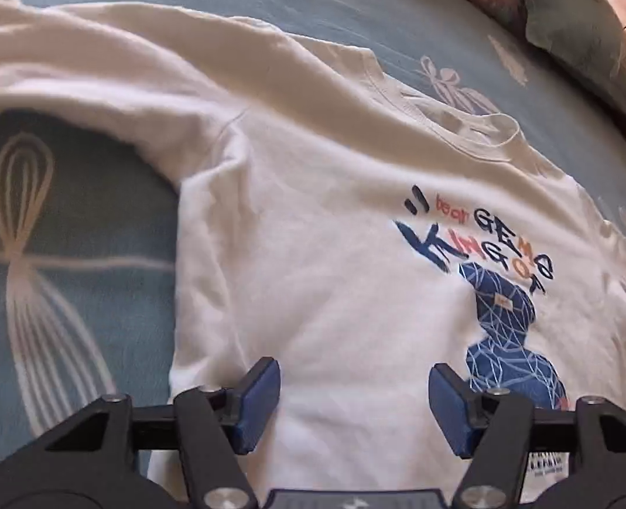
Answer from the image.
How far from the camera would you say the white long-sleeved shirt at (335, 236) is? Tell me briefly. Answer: The depth of the white long-sleeved shirt at (335, 236) is 21.5 centimeters.
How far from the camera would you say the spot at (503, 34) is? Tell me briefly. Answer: The depth of the spot at (503, 34) is 71.2 centimeters.
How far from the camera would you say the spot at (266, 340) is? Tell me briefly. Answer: The depth of the spot at (266, 340) is 16.6 centimeters.
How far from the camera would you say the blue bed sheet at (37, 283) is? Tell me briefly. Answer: The depth of the blue bed sheet at (37, 283) is 13.4 centimeters.
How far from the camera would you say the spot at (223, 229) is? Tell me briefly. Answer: The depth of the spot at (223, 229) is 17.8 centimeters.
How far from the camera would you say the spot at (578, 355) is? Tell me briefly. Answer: The depth of the spot at (578, 355) is 26.6 centimeters.
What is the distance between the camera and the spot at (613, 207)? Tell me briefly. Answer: The distance between the lens and the spot at (613, 207) is 51.2 centimeters.
